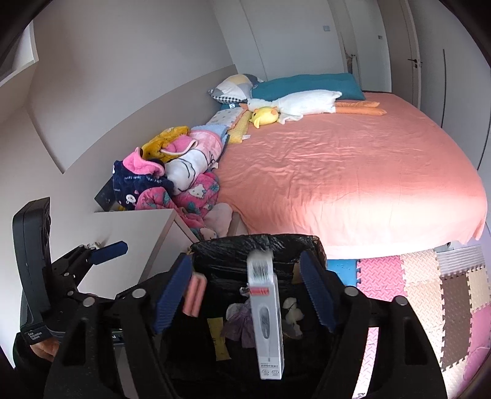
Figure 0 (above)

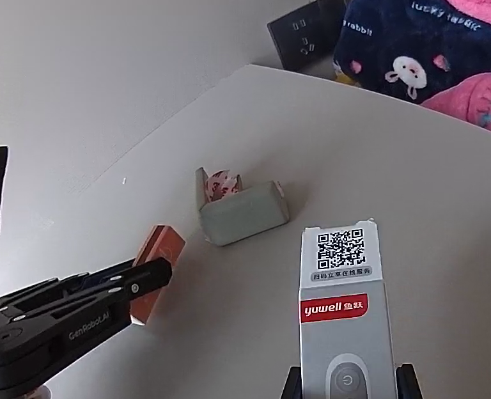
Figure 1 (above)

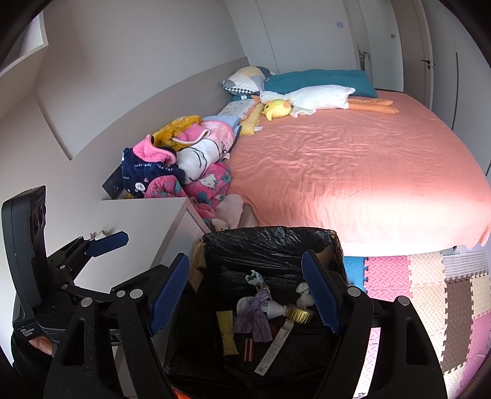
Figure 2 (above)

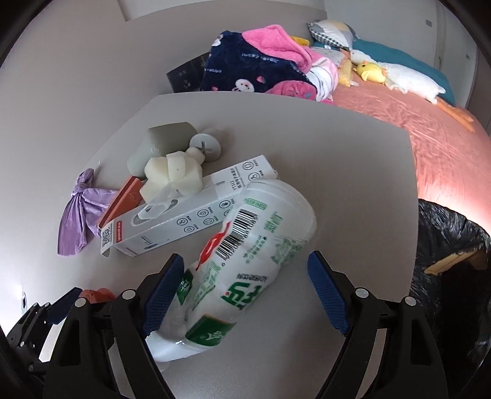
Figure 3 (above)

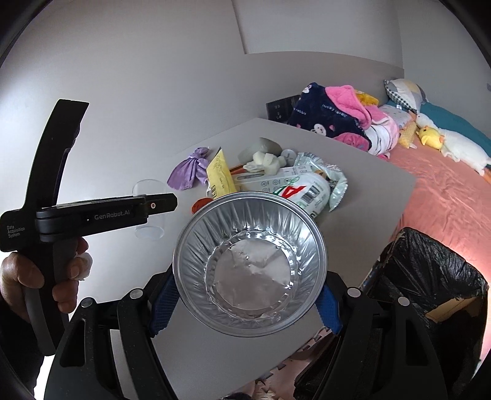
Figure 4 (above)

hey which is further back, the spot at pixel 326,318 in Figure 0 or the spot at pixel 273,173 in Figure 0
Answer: spot at pixel 273,173 in Figure 0
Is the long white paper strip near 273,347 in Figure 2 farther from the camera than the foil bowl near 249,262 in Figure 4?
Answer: Yes
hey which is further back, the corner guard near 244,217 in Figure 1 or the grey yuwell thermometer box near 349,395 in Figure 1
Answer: corner guard
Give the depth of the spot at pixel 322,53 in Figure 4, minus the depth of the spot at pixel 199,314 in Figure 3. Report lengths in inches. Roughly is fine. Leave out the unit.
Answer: 19
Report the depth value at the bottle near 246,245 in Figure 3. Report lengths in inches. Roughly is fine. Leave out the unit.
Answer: 4
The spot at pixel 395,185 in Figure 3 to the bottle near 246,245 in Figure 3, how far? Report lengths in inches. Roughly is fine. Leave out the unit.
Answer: 6
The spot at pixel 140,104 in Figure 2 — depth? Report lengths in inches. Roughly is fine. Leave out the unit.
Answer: 30
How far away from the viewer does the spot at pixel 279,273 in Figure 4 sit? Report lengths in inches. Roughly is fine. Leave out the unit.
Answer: 5
